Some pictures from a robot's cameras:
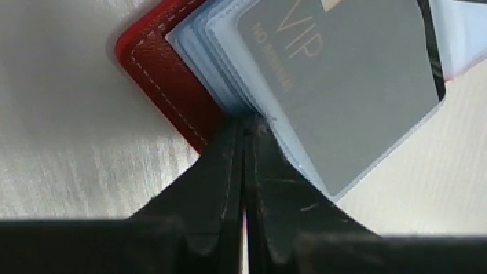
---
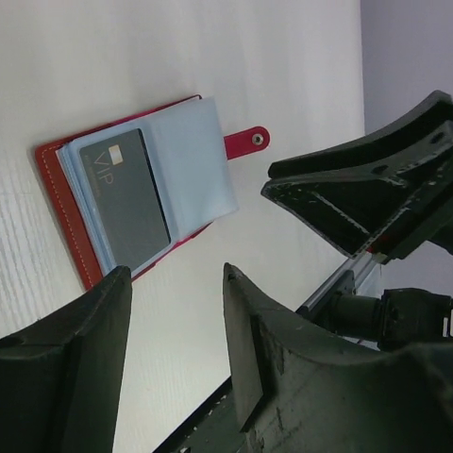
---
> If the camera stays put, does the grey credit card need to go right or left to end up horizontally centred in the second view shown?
Right
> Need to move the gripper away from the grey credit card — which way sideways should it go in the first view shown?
Left
